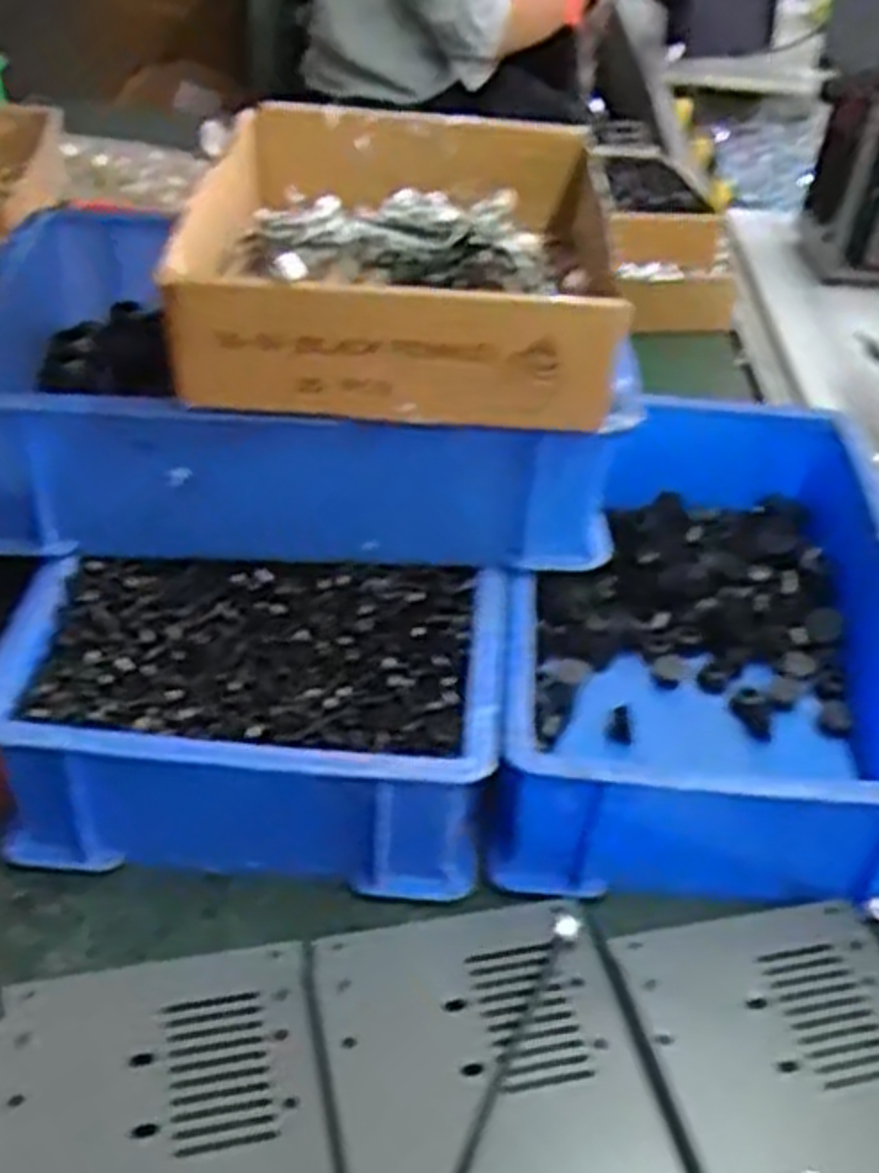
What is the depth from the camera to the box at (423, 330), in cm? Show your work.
Opposite edges: (155, 276), (632, 312)
Real size across the view: about 21.8 cm
Size in the image = sqrt((632 - 155)^2 + (312 - 276)^2) = 478 px
Focal length: about 1160 px
Depth = focal length * real size / size in the image = 1160 * 21.8 / 478 = 52.9 cm
